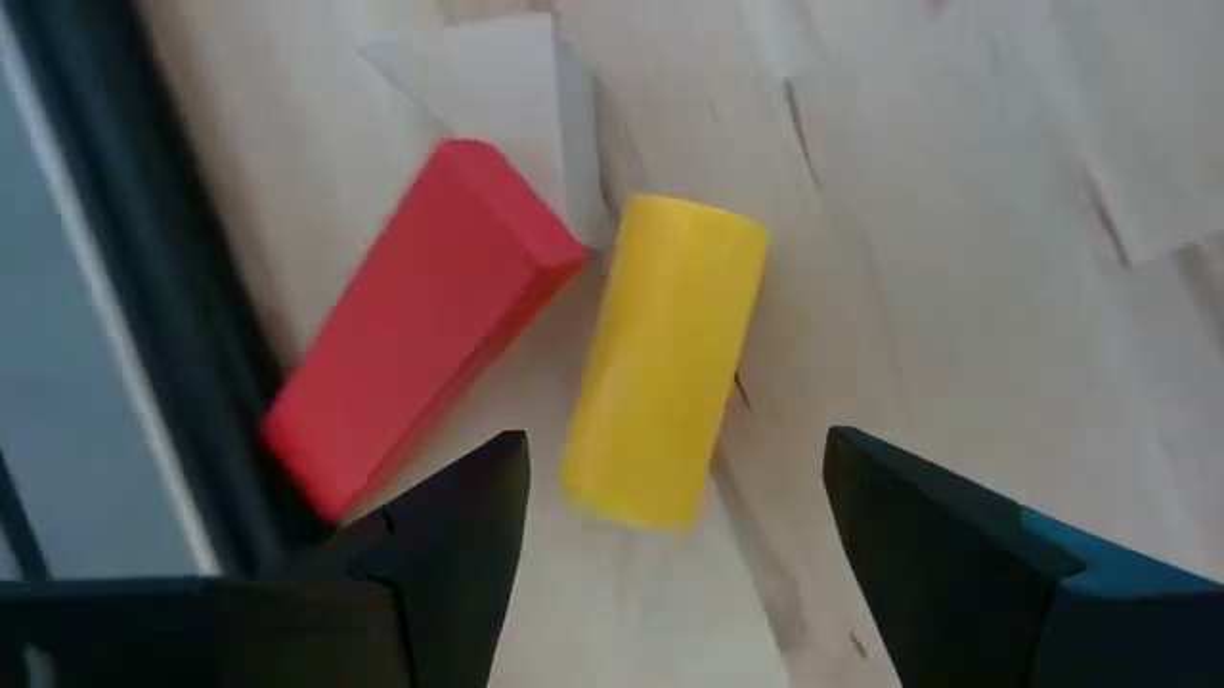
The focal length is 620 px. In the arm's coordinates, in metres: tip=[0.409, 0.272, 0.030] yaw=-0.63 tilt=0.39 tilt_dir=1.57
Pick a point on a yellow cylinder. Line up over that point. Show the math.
Yellow cylinder: at (664, 358)
Spot straight below the gripper: (678, 454)
Offset right in the picture ~ -0.002 m
Offset up in the picture ~ 0.017 m
Picture right, in the arm's axes = (cos(yaw), sin(yaw)) = (cos(-0.63), sin(-0.63)) = (0.808, -0.589)
Picture up, in the arm's axes = (-sin(yaw), cos(yaw)) = (0.589, 0.808)
Move = offset right * picture right + offset up * picture up = -0.002 * (0.808, -0.589) + 0.017 * (0.589, 0.808) = (0.008, 0.015) m
Target = tip + move = (0.409, 0.272) + (0.008, 0.015) = (0.417, 0.287) m
Distance to move = sqrt(0.008**2 + 0.015**2) = 0.017 m
Lined up to begin with (within 0.02 m)? 0.017 < 0.02, so yes
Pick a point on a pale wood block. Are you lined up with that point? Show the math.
Pale wood block: at (498, 96)
Spot straight below the gripper: (678, 454)
Offset right in the picture ~ -0.031 m
Offset up in the picture ~ 0.065 m
Picture right, in the arm's axes = (cos(yaw), sin(yaw)) = (cos(-0.63), sin(-0.63)) = (0.808, -0.589)
Picture up, in the arm's axes = (-sin(yaw), cos(yaw)) = (0.589, 0.808)
Move = offset right * picture right + offset up * picture up = -0.031 * (0.808, -0.589) + 0.065 * (0.589, 0.808) = (0.013, 0.071) m
Target = tip + move = (0.409, 0.272) + (0.013, 0.071) = (0.422, 0.343) m
Distance to move = sqrt(0.013**2 + 0.071**2) = 0.072 m
Lined up (within 0.02 m)? 0.072 >= 0.02, so no
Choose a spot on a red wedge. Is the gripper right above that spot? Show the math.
Red wedge: at (412, 325)
Spot straight below the gripper: (678, 454)
Offset right in the picture ~ -0.047 m
Offset up in the picture ~ 0.024 m
Picture right, in the arm's axes = (cos(yaw), sin(yaw)) = (cos(-0.63), sin(-0.63)) = (0.808, -0.589)
Picture up, in the arm's axes = (-sin(yaw), cos(yaw)) = (0.589, 0.808)
Move = offset right * picture right + offset up * picture up = -0.047 * (0.808, -0.589) + 0.024 * (0.589, 0.808) = (-0.024, 0.047) m
Target = tip + move = (0.409, 0.272) + (-0.024, 0.047) = (0.385, 0.319) m
Distance to move = sqrt((-0.024)**2 + 0.047**2) = 0.053 m
Lined up (within 0.02 m)? 0.053 >= 0.02, so no
